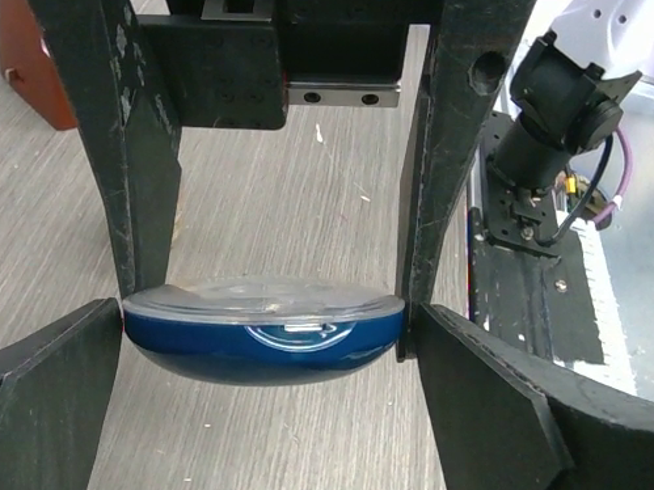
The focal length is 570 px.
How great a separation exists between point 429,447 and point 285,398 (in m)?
0.100

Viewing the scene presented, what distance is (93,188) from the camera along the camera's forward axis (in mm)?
436

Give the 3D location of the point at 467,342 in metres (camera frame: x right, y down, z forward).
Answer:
(0.027, 0.019, 0.114)

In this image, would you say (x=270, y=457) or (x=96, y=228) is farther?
(x=96, y=228)

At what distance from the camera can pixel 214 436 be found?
0.342 metres

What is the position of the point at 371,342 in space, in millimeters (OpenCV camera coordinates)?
(10, 22, 131)

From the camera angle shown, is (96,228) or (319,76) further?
(96,228)

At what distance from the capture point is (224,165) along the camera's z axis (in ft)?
1.613

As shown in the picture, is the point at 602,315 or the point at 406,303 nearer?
the point at 406,303

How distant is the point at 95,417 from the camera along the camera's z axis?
0.410ft

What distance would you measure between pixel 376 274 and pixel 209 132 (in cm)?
20.2

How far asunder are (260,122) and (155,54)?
0.044 meters

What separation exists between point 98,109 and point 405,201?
0.289ft

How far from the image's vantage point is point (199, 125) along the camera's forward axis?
20.1cm

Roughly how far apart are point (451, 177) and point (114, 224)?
0.092 metres

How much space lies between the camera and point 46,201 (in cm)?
41.6

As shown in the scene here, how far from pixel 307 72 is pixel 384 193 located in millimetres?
338

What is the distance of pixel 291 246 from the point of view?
0.455 m

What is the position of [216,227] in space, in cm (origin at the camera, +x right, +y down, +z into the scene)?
(-8.9, -1.4, 44.7)

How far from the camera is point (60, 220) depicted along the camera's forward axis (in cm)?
40.9

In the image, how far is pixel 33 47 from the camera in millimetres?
433

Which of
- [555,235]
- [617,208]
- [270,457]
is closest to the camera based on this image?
[270,457]

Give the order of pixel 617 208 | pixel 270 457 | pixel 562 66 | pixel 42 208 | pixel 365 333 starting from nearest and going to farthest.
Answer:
pixel 365 333 → pixel 270 457 → pixel 42 208 → pixel 562 66 → pixel 617 208
